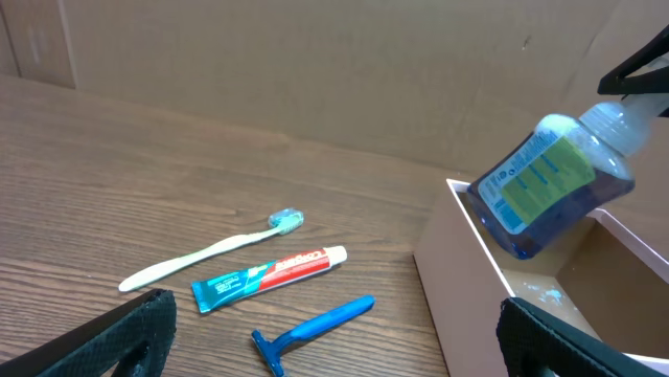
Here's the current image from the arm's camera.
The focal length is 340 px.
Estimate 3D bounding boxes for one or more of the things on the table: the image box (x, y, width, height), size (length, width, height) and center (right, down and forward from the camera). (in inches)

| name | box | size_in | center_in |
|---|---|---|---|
| toothpaste tube | [191, 246, 156, 67] | [5.6, 1.0, 0.8] | [-2.0, 3.2, 12.1] |

